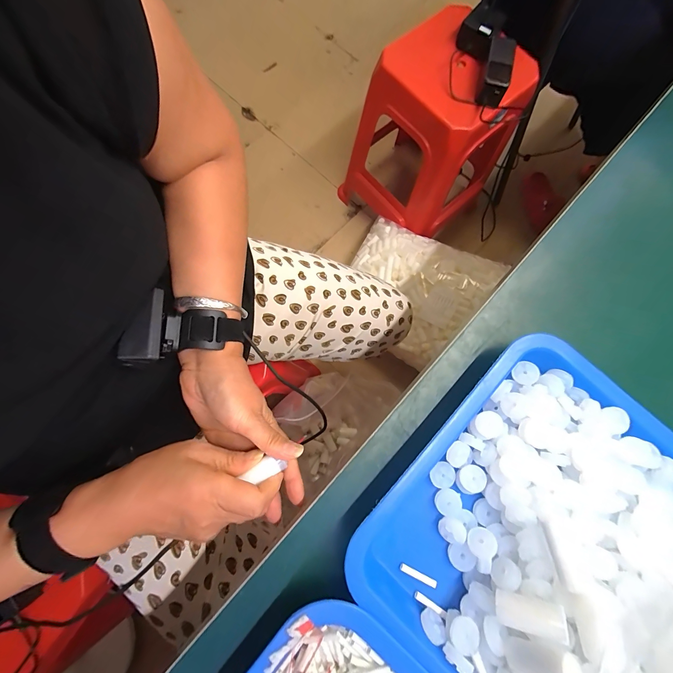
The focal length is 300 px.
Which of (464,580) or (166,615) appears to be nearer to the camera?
(464,580)

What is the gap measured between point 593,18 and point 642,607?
3.828ft

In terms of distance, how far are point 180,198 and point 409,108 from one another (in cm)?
72.8

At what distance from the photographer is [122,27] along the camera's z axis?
16.2cm

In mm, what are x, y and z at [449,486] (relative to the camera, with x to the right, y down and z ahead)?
(95, 127, 254)

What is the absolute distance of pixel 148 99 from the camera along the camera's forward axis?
0.191m

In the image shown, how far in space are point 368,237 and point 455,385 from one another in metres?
0.780

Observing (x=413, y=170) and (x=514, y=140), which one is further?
(x=413, y=170)

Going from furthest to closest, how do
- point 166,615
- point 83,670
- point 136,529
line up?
1. point 83,670
2. point 166,615
3. point 136,529

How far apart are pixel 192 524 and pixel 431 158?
0.934m

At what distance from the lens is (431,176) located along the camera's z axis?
0.868 meters

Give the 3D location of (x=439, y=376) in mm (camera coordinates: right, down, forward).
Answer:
(95, 37, 280)

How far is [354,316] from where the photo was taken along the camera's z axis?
499mm

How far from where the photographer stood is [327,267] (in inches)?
19.51

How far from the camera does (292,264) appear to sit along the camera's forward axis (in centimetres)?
46.9

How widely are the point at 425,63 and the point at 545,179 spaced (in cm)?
84.2

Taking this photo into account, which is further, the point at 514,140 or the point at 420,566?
the point at 514,140

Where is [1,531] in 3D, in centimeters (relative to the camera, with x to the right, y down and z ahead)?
(-24.4, 14.2, 21.9)

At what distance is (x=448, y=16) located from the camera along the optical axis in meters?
0.748

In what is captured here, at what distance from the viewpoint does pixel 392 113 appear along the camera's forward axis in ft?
2.553

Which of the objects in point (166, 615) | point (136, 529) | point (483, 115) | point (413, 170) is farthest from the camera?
point (413, 170)

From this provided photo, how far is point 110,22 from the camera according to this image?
6.16 inches

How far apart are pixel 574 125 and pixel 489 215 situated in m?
0.734
